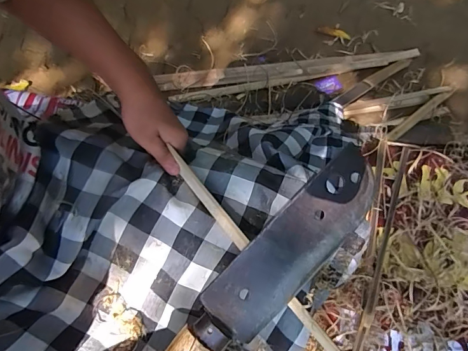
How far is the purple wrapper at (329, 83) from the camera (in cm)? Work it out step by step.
Edge pixels: (317, 89), (340, 81)
Physical size ≈ 8.4 cm
Size in the image = √((340 - 317)² + (89 - 81)²) = 24 px
Focal length ≈ 360 px
Depth = focal length · physical size / size in the image = 360 · 8.4 / 24 = 126.0 cm
